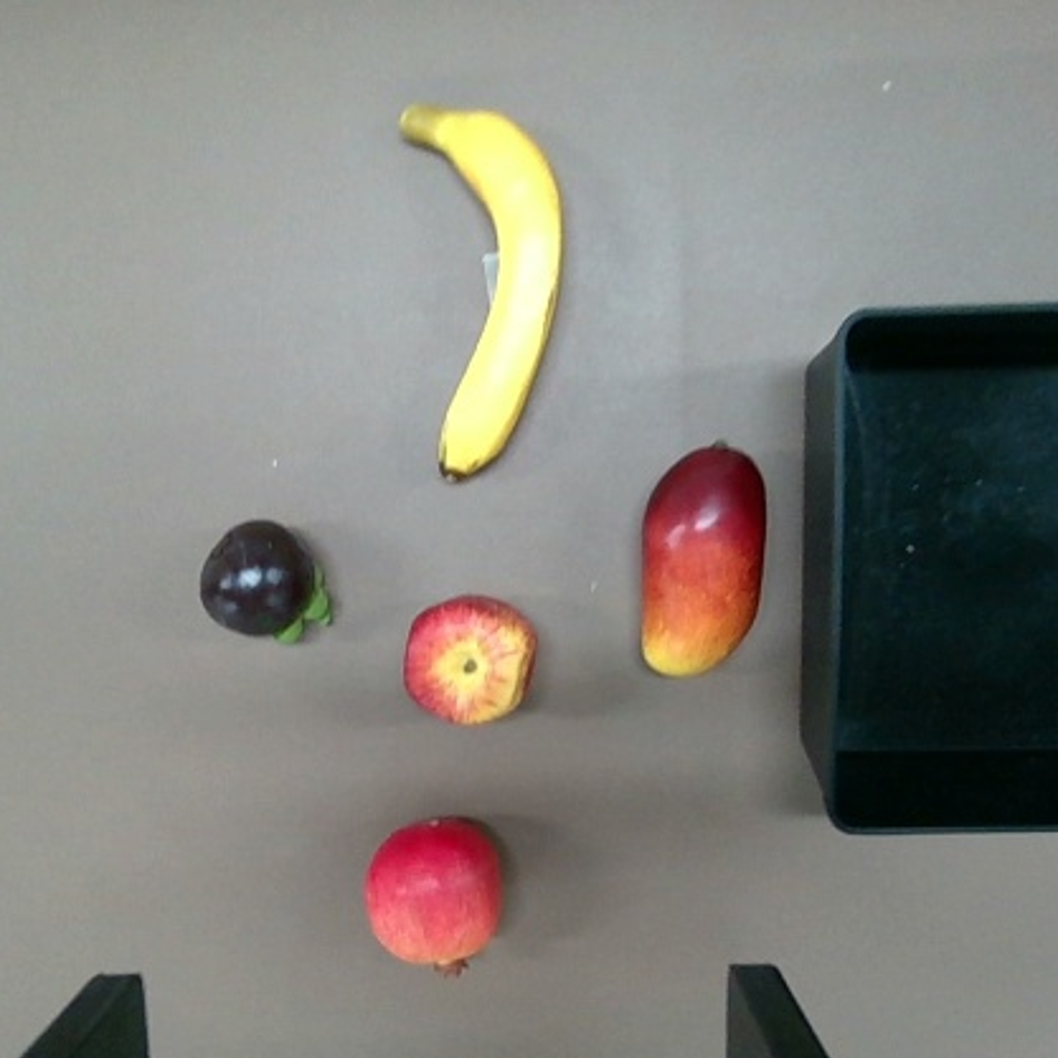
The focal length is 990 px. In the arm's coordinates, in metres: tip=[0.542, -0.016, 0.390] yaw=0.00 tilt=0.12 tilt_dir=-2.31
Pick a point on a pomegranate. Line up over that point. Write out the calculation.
Pomegranate: at (432, 889)
Spot straight below the gripper: (542, 609)
Offset right in the image ≈ -0.057 m
Offset up in the image ≈ -0.139 m
Image right, in the arm's axes = (cos(yaw), sin(yaw)) = (cos(0.00), sin(0.00)) = (1.000, 0.000)
Image up, in the arm's axes = (-sin(yaw), cos(yaw)) = (0.000, 1.000)
Move = offset right × image right + offset up × image up = -0.057 × (1.000, 0.000) + (-0.139) × (0.000, 1.000) = (-0.057, -0.139) m
Target = tip + move = (0.542, -0.016) + (-0.057, -0.139) = (0.485, -0.155) m
Distance to move = √((-0.057)² + (-0.139)²) = 0.150 m
Lined up before moving (within 0.02 m)? 0.150 ≥ 0.02, so no
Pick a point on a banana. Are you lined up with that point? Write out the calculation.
Banana: at (488, 150)
Spot straight below the gripper: (542, 609)
Offset right in the image ≈ -0.023 m
Offset up in the image ≈ 0.232 m
Image right, in the arm's axes = (cos(yaw), sin(yaw)) = (cos(0.00), sin(0.00)) = (1.000, 0.000)
Image up, in the arm's axes = (-sin(yaw), cos(yaw)) = (0.000, 1.000)
Move = offset right × image right + offset up × image up = -0.023 × (1.000, 0.000) + 0.232 × (0.000, 1.000) = (-0.023, 0.232) m
Target = tip + move = (0.542, -0.016) + (-0.023, 0.232) = (0.519, 0.216) m
Distance to move = √((-0.023)² + 0.232²) = 0.233 m
Lined up (within 0.02 m)? 0.233 ≥ 0.02, so no
